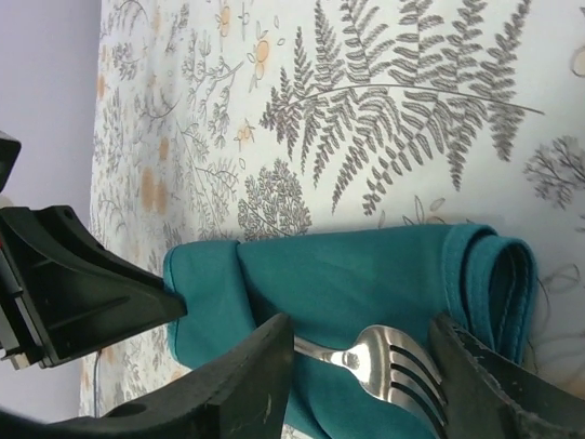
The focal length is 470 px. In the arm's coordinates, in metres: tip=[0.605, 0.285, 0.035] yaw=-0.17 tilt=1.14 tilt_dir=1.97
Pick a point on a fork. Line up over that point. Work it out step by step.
Fork: at (390, 364)
Spot straight below the gripper: (393, 318)
Error right in the picture ~ 0.004 m
Error up in the picture ~ -0.015 m
Picture right, in the arm's axes = (cos(yaw), sin(yaw)) = (cos(-0.17), sin(-0.17)) = (0.986, -0.169)
Picture up, in the arm's axes = (-sin(yaw), cos(yaw)) = (0.169, 0.986)
Move = error right * picture right + error up * picture up = 0.004 * (0.986, -0.169) + (-0.015) * (0.169, 0.986) = (0.001, -0.015) m
Target = tip + move = (0.605, 0.285) + (0.001, -0.015) = (0.606, 0.270) m
Distance to move = sqrt(0.001**2 + (-0.015)**2) = 0.015 m
Lined up before the move (within 0.02 m)? 0.015 < 0.02, so yes
